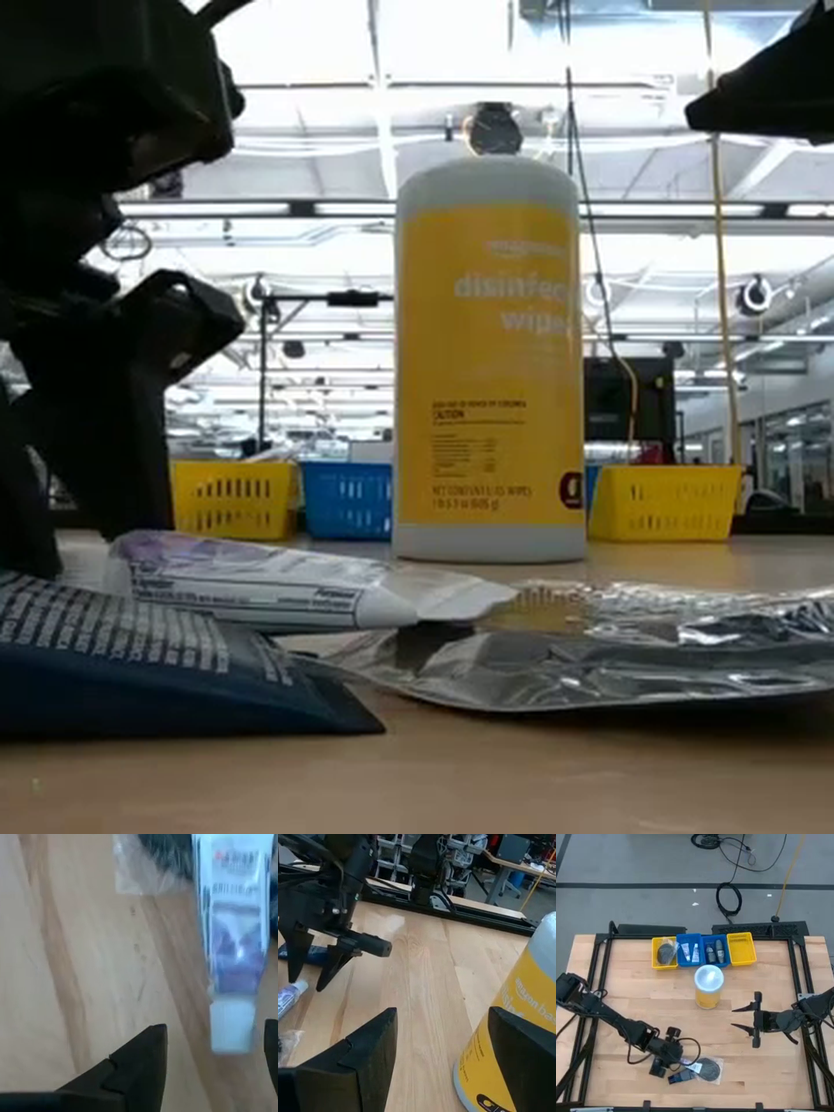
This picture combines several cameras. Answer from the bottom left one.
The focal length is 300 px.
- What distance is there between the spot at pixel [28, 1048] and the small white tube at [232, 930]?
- The vector from the spot at pixel [28, 1048] to the small white tube at [232, 930] has a length of 0.095m.
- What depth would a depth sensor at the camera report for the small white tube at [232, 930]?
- The distance between the lens and the small white tube at [232, 930] is 0.107m.
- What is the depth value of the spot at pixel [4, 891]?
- The estimated depth of the spot at pixel [4, 891] from the camera is 0.149m.
